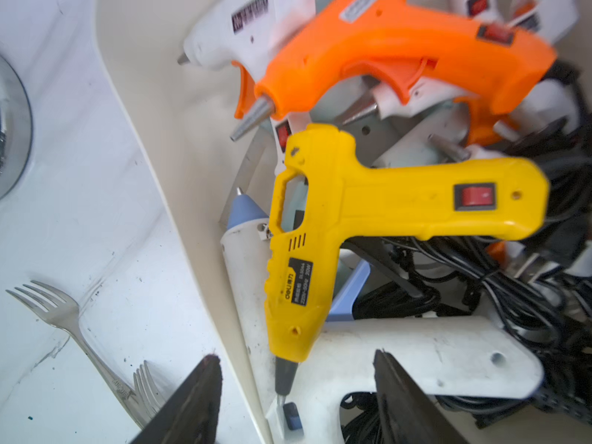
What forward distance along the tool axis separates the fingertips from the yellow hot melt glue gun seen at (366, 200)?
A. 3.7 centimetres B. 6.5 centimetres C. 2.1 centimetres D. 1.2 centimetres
A
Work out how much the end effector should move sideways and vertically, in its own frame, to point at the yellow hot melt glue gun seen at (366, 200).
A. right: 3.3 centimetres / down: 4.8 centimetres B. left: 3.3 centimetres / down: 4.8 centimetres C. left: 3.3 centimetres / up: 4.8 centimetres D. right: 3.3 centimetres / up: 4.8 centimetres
D
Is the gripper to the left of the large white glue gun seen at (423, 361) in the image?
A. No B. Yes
B
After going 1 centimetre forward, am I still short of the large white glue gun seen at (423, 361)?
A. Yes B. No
A
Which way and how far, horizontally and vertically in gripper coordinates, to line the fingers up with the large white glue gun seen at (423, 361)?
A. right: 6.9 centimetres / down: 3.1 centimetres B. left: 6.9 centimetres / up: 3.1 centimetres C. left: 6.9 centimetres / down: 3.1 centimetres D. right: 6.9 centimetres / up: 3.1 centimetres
A
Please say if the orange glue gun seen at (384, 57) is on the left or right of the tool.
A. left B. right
B
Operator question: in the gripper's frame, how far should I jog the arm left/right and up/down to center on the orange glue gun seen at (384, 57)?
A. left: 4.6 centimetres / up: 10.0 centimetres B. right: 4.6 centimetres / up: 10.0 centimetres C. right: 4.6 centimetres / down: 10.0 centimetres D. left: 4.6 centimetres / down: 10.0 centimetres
B
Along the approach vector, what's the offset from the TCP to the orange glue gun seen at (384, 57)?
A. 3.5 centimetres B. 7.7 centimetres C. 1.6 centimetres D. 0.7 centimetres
B
